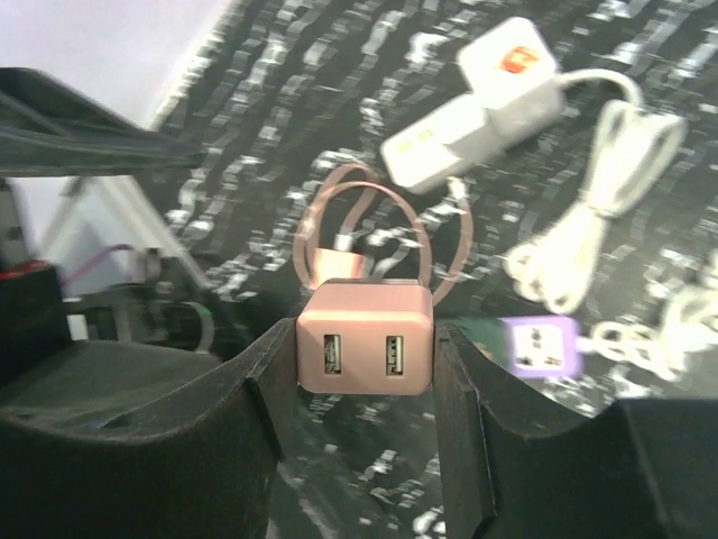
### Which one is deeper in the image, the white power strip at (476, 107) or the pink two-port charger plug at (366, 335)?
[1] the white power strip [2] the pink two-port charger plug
[1]

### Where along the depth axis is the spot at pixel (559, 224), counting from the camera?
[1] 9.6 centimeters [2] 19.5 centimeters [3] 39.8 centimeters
[3]

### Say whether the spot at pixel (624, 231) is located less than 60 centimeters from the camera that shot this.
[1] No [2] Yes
[2]

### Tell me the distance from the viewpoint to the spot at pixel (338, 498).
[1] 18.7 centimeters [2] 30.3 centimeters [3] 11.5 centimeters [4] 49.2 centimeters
[4]

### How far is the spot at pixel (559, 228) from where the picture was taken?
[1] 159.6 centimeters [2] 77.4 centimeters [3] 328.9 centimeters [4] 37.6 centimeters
[4]

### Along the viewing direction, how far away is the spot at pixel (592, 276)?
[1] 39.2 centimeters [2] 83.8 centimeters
[1]

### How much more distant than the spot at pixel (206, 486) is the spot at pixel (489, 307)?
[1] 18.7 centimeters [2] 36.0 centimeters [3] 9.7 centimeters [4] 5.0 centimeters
[2]

